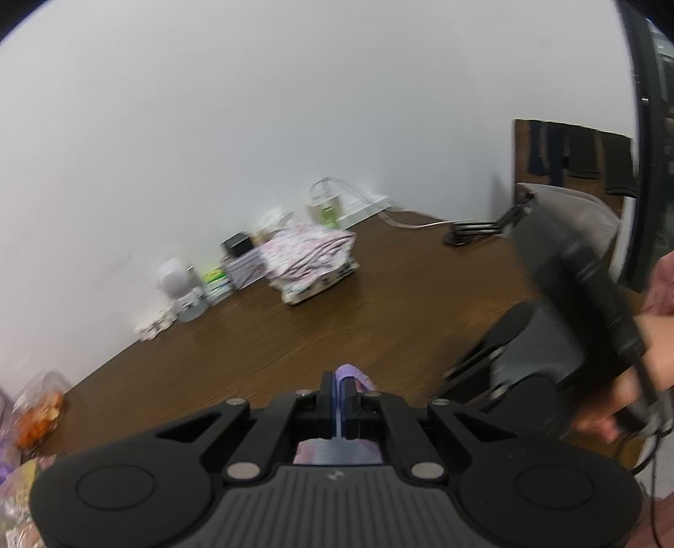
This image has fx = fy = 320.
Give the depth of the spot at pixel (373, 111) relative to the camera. about 0.724 m
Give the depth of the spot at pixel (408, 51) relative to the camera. about 0.682 m
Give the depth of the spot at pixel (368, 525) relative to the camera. about 0.045 m
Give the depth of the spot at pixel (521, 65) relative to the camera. about 0.767 m
